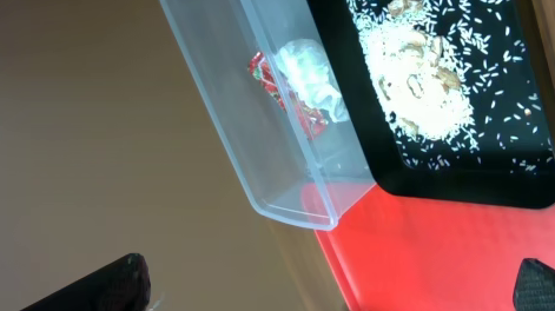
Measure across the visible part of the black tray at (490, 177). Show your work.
Real span ≈ 17.4 cm
Opposite edges: (339, 86), (523, 35)
Apparent span = √((523 - 339)² + (86 - 35)²) = 191 px
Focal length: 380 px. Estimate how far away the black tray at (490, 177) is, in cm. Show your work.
Distance from the camera = focal length × real span / apparent span = 380 × 17.4 / 191 = 34.6 cm
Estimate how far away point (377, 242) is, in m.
0.516
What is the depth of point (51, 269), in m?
0.570
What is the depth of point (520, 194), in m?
0.310
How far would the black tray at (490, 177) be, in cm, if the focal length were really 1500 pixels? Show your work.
Distance from the camera = focal length × real span / apparent span = 1500 × 17.4 / 191 = 136.6 cm
